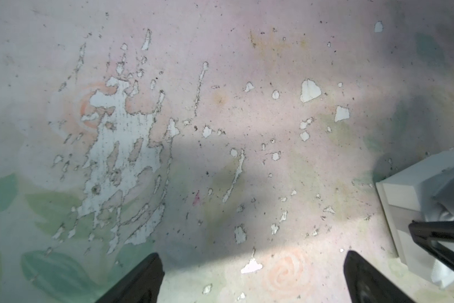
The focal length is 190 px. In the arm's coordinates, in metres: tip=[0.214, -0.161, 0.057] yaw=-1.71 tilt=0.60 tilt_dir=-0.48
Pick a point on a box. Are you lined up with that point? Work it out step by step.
Box: at (401, 189)
Spot straight below the gripper: (239, 227)
Offset right in the picture ≈ 0.118 m
Offset up in the picture ≈ 0.026 m
Picture right, in the arm's axes = (cos(yaw), sin(yaw)) = (cos(-1.71), sin(-1.71)) = (-0.139, -0.990)
Picture up, in the arm's axes = (-sin(yaw), cos(yaw)) = (0.990, -0.139)
Move = offset right × picture right + offset up × picture up = 0.118 × (-0.139, -0.990) + 0.026 × (0.990, -0.139) = (0.009, -0.120) m
Goal = tip + move = (0.214, -0.161) + (0.009, -0.120) = (0.223, -0.281) m
Distance to move = √(0.009² + (-0.120)²) = 0.120 m
Lined up (within 0.02 m)? 0.120 ≥ 0.02, so no
